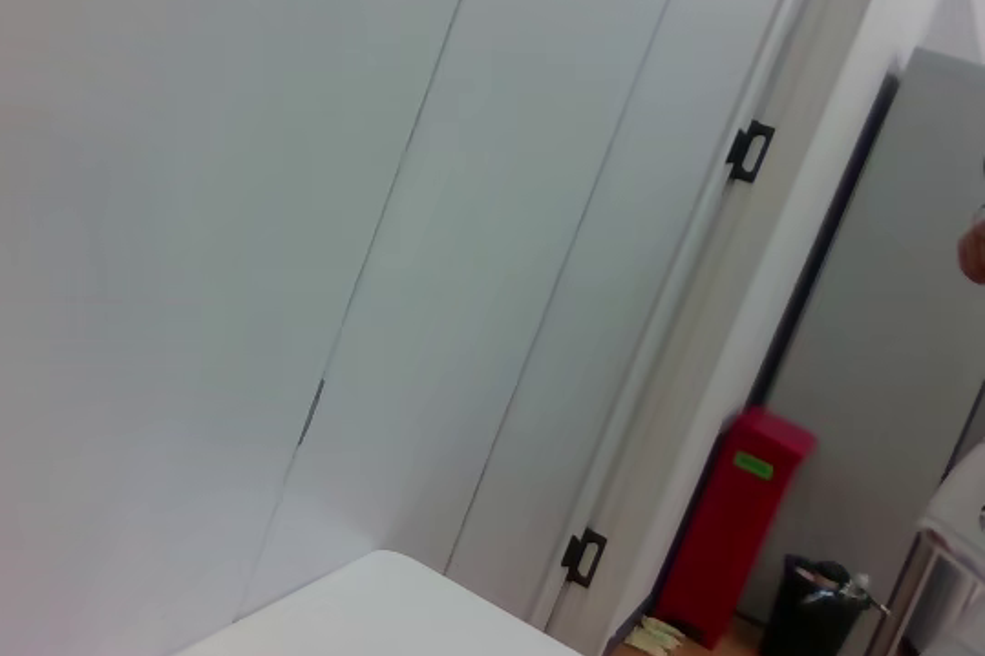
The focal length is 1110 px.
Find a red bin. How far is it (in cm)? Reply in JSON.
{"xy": [737, 525], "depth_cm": 292.1}
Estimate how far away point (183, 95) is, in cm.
45.7
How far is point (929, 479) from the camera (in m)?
3.02
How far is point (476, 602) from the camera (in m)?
0.84
